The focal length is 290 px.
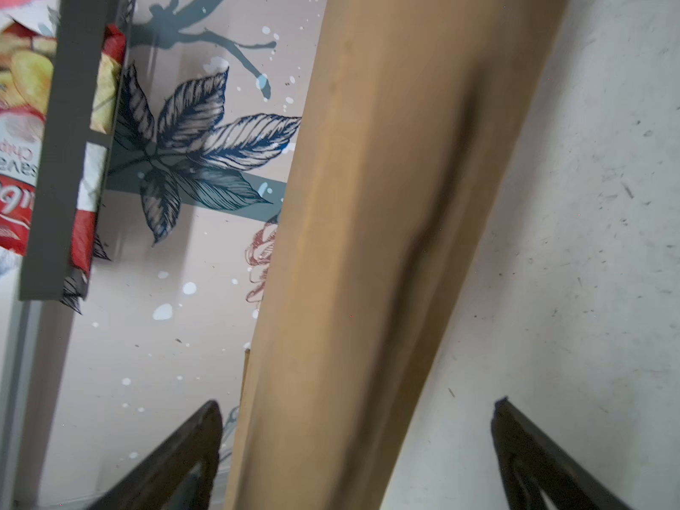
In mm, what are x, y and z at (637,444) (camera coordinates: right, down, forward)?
(158, 94, 146)

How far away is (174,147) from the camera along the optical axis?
1.744 feet

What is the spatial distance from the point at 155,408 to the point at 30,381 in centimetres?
19.6

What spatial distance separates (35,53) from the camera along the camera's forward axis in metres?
0.351

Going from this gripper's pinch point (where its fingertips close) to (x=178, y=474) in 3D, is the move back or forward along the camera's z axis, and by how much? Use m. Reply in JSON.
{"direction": "back", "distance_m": 0.019}

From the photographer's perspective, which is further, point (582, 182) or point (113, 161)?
point (113, 161)

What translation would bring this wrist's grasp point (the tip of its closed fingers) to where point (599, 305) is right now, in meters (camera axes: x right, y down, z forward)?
(0.155, -0.020, 0.073)

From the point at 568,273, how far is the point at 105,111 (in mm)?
501

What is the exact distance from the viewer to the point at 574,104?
19.5 cm

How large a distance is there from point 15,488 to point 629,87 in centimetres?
92.8

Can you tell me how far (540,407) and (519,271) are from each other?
0.088 metres

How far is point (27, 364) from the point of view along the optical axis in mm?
471

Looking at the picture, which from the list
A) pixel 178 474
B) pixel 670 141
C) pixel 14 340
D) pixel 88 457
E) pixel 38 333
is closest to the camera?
pixel 178 474

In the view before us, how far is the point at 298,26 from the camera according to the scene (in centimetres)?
57.2

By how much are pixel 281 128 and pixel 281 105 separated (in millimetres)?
42

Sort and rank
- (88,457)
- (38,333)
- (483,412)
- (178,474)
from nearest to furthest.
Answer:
(178,474), (483,412), (38,333), (88,457)

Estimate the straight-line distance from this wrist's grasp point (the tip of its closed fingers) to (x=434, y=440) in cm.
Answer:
21.4

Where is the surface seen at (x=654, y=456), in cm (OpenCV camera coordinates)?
(16.1, 9.6, 14.1)

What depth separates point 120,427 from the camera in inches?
22.69

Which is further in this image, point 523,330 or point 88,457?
point 88,457

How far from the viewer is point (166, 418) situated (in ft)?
1.997

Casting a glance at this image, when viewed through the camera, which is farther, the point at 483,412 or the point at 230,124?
the point at 230,124

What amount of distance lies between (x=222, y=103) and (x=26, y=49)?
25.0cm

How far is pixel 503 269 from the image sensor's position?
22.4cm

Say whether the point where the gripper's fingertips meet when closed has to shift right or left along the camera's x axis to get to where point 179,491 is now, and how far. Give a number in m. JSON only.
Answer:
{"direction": "left", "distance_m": 0.047}

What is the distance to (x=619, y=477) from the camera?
0.495ft

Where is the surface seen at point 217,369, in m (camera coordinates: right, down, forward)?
(-0.260, 0.227, 0.634)
